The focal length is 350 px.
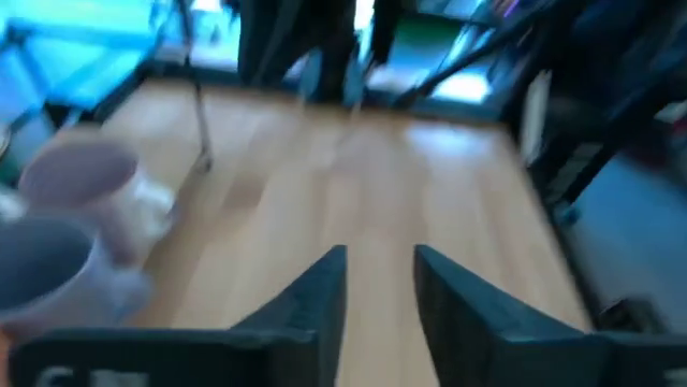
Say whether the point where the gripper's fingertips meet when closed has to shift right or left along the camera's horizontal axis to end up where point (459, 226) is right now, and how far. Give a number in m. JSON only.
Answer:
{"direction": "right", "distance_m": 0.154}

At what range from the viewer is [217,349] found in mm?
35

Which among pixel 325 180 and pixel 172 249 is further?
pixel 325 180

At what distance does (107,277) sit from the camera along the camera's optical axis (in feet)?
0.861

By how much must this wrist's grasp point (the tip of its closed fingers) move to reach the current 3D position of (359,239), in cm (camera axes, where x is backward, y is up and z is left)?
(-35.6, -3.6, -0.7)

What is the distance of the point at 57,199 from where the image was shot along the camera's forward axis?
0.975 feet

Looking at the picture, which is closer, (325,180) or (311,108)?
(325,180)

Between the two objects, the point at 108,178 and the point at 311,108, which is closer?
the point at 108,178

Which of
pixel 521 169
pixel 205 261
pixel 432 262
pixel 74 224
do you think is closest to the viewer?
pixel 432 262

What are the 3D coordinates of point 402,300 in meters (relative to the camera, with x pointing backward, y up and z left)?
(-0.410, -0.121, -0.065)

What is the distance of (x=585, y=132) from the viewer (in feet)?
2.292

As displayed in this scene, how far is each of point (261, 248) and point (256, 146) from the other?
0.679 feet

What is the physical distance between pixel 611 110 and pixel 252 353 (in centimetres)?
89.6

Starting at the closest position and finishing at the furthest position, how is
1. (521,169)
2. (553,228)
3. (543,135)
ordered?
(553,228), (521,169), (543,135)

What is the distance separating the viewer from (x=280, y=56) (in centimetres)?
26.4

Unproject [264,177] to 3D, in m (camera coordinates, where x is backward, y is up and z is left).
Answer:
(-0.527, 0.030, 0.124)

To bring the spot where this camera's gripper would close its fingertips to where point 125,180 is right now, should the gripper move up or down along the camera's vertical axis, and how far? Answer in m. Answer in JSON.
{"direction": "up", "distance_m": 0.036}

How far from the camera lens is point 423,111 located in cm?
70.8

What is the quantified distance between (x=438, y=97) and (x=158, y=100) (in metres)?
0.539

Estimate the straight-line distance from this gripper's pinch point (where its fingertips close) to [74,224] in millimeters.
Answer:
284

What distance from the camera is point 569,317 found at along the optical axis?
1.368ft

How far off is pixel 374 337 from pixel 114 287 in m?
0.251

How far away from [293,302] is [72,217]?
0.296m

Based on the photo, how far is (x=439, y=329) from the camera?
0.274ft

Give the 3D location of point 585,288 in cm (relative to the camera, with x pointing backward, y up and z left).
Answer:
(-44.2, -11.7, -30.7)

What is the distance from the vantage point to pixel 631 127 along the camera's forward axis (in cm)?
68.7

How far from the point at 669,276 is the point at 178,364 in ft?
6.689
